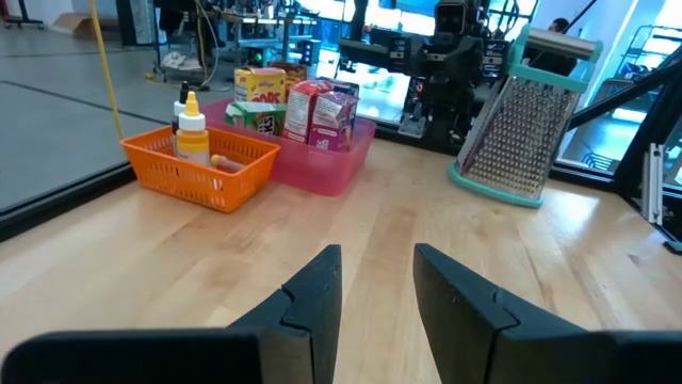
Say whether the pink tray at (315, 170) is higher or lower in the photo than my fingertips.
higher
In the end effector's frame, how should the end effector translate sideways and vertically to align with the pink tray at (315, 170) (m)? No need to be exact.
0.05 meters to the left and 0.07 meters down
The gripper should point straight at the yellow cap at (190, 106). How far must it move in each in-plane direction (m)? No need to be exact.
0.18 meters to the left and 0.02 meters up
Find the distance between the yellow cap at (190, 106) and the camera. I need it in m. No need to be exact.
around 0.38 meters
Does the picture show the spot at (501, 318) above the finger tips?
no
